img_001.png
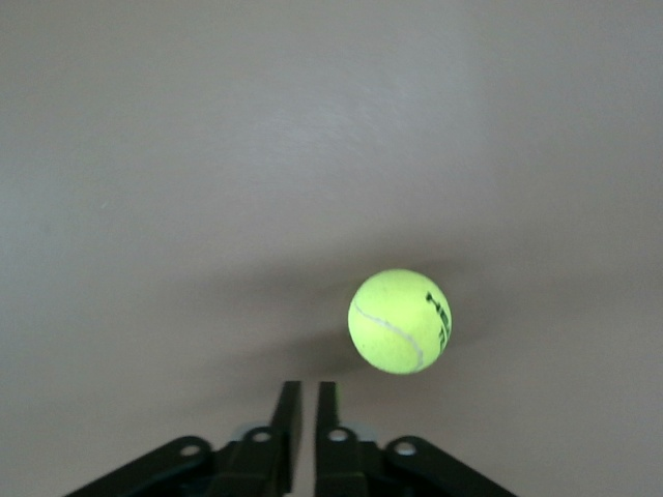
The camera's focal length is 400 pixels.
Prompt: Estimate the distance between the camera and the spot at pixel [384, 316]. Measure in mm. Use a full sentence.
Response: From the lens, the spot at pixel [384, 316] is about 243 millimeters away.

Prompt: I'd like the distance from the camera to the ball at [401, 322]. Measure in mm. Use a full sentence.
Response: From the viewpoint of this photo, the ball at [401, 322] is 240 millimeters away.

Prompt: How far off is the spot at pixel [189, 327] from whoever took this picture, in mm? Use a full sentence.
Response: The spot at pixel [189, 327] is at a depth of 294 millimeters.

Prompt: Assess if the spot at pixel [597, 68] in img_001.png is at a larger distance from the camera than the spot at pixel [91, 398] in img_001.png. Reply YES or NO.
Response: NO

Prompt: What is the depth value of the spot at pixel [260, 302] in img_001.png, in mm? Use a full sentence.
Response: The spot at pixel [260, 302] in img_001.png lies at roughly 291 millimeters from the camera.

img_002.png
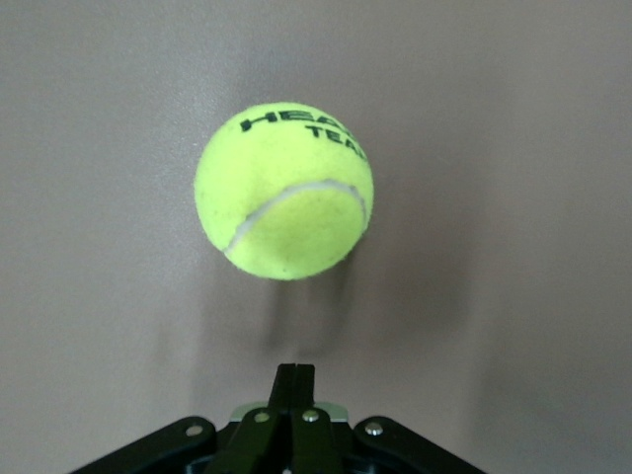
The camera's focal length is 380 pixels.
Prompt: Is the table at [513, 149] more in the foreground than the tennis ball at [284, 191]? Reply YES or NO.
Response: NO

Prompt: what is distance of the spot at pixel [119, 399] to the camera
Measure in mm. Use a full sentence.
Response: The camera sees the spot at pixel [119, 399] at a depth of 183 millimeters.

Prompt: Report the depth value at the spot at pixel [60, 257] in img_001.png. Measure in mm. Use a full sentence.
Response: The spot at pixel [60, 257] in img_001.png has a depth from the camera of 288 millimeters.

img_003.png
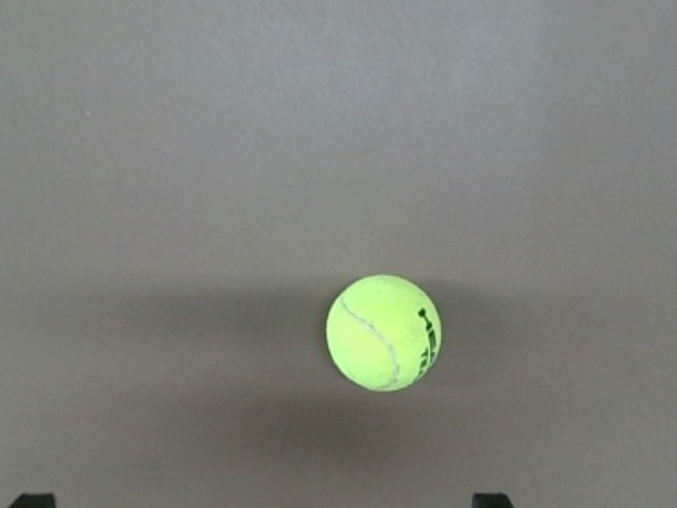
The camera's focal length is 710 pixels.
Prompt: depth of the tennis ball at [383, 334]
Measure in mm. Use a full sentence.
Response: The tennis ball at [383, 334] is at a depth of 390 millimeters.

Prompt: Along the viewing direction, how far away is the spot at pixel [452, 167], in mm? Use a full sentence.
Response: The camera sees the spot at pixel [452, 167] at a depth of 428 millimeters.

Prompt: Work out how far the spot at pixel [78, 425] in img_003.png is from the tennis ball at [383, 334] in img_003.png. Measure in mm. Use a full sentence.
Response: The Euclidean distance from the spot at pixel [78, 425] in img_003.png to the tennis ball at [383, 334] in img_003.png measures 211 millimeters.

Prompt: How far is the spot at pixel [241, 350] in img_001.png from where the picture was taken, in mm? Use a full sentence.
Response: The range from the camera to the spot at pixel [241, 350] in img_001.png is 296 millimeters.

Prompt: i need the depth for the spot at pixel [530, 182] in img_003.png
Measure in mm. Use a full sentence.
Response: Along the camera's viewing axis, the spot at pixel [530, 182] in img_003.png is 429 millimeters out.

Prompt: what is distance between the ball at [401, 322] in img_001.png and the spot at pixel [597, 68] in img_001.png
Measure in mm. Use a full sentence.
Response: The spot at pixel [597, 68] in img_001.png lies at a distance from the ball at [401, 322] in img_001.png of about 212 millimeters.

